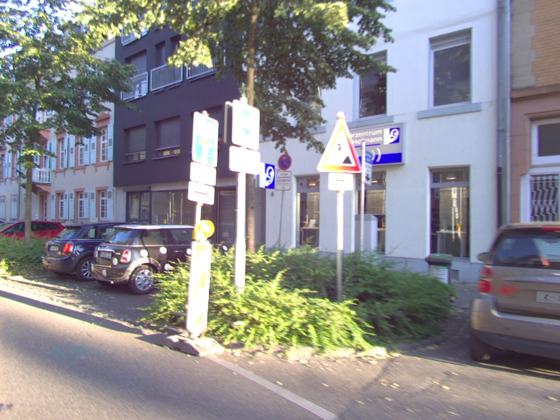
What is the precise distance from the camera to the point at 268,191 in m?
13.1

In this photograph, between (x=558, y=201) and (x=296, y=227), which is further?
(x=296, y=227)

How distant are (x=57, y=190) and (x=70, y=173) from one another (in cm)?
186

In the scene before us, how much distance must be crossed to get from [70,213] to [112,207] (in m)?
4.61

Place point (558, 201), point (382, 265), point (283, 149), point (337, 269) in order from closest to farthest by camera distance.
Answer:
point (382, 265), point (337, 269), point (283, 149), point (558, 201)

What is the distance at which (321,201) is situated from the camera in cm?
1198

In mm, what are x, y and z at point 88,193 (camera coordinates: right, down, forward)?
(-10844, -906, 20527)

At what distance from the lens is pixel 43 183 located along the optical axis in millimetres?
23077

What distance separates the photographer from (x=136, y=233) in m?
7.71

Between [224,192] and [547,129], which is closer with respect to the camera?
[547,129]

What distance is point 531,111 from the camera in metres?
8.92

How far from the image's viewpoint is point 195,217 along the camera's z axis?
16.7m

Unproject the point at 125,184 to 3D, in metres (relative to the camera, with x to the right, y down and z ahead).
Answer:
(-7.62, -1.20, 18.02)

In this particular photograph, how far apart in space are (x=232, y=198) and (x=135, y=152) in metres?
5.76

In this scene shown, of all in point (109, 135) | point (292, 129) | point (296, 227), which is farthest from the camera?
point (109, 135)

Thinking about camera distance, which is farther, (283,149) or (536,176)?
(536,176)

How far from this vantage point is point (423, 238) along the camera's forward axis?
400 inches

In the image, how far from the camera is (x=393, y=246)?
10.5m

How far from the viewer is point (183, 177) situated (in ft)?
51.2

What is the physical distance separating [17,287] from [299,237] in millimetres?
8234

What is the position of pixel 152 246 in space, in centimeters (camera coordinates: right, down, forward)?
(-272, 75, 780)

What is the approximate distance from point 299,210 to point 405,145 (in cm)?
413

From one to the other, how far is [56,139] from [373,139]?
68.9 feet
